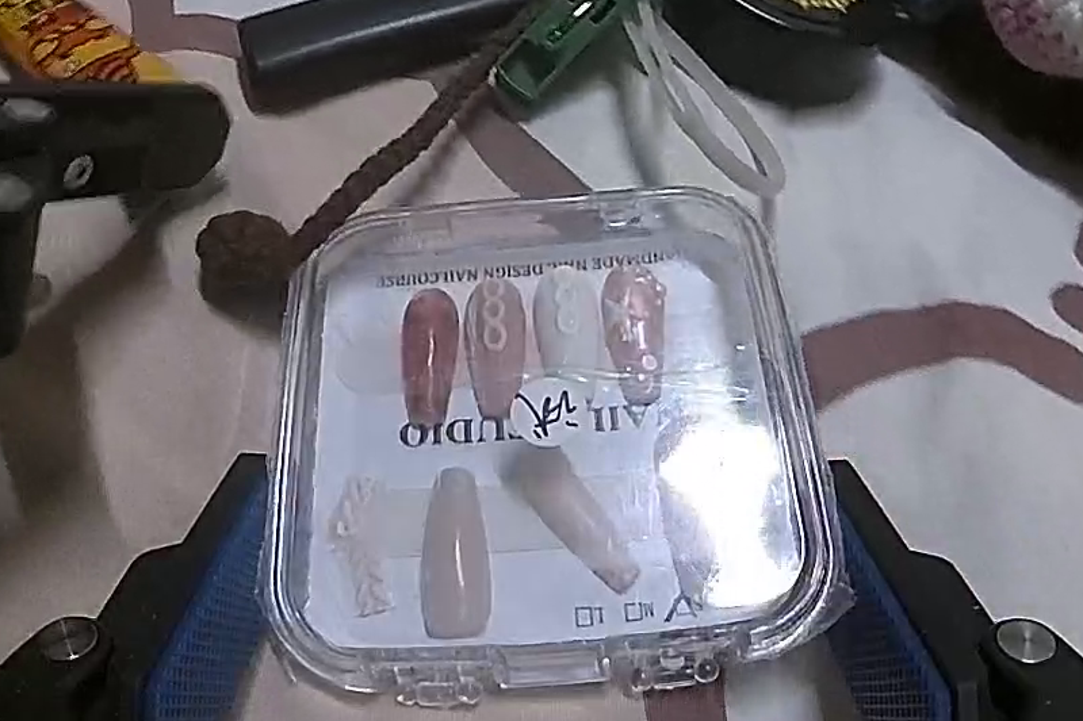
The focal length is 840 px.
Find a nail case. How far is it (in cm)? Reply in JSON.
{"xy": [551, 464], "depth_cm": 10.6}
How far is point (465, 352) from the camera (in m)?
0.117
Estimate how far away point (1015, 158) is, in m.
0.153
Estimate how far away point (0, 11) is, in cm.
15.2
